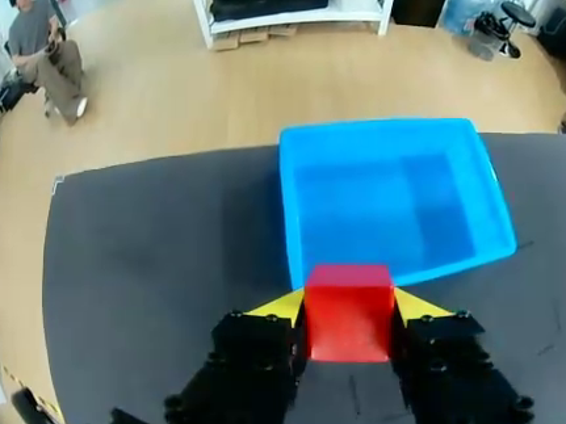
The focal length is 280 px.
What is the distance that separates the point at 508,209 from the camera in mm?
283

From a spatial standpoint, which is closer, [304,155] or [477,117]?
[304,155]

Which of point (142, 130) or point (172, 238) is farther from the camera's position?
point (142, 130)

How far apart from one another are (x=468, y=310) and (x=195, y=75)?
5.471 ft

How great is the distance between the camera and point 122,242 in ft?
1.078

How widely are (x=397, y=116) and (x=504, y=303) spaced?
1.144m

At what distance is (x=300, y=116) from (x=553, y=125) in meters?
1.651

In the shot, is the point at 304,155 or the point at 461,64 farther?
the point at 461,64

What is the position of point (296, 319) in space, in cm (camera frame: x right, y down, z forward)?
(0.3, 3.7, 9.0)

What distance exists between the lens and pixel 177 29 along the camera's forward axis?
165.2cm

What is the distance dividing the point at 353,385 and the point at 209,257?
0.214 metres

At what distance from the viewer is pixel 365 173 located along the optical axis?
0.319 meters

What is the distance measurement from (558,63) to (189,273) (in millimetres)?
2922

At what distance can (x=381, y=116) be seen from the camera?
1198 millimetres

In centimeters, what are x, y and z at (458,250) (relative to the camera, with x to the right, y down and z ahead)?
(20.3, 5.0, 27.6)

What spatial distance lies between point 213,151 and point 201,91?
1222mm

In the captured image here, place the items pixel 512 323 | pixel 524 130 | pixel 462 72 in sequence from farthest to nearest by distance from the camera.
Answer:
pixel 462 72 → pixel 524 130 → pixel 512 323

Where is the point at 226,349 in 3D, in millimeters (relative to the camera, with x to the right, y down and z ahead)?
(-19, 42, 77)

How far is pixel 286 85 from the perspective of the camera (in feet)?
4.308

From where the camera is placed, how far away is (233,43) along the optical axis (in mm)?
1446

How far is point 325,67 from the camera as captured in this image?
133.3 centimetres

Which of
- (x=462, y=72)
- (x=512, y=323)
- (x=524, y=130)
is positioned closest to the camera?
(x=512, y=323)

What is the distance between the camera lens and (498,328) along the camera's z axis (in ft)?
0.780
